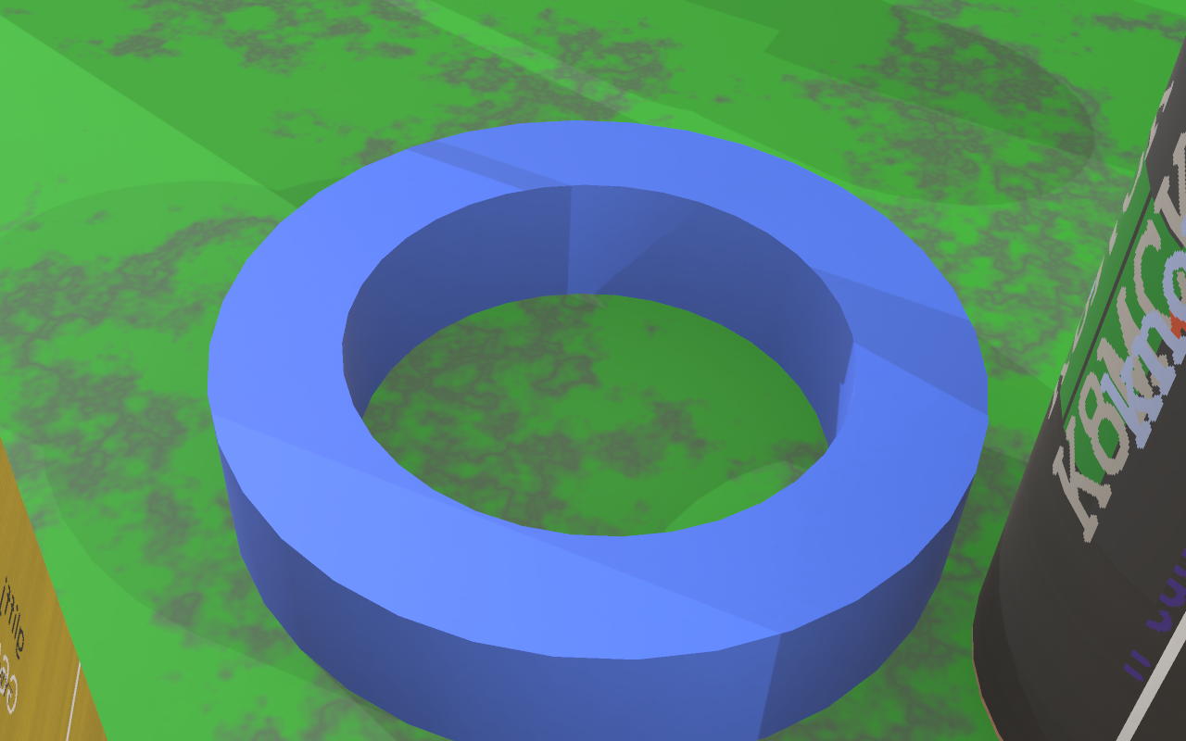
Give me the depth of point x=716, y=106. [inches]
Roughly 11.9 inches from the viewpoint.
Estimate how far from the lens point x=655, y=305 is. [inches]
Roughly 10.1 inches.
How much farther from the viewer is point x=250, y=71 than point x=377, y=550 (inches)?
My estimate is 4.8 inches.
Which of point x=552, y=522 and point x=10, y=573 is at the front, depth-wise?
That would be point x=10, y=573.
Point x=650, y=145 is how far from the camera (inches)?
The depth is 9.8 inches.
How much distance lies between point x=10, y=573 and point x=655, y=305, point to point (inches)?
Looks like 5.9 inches.
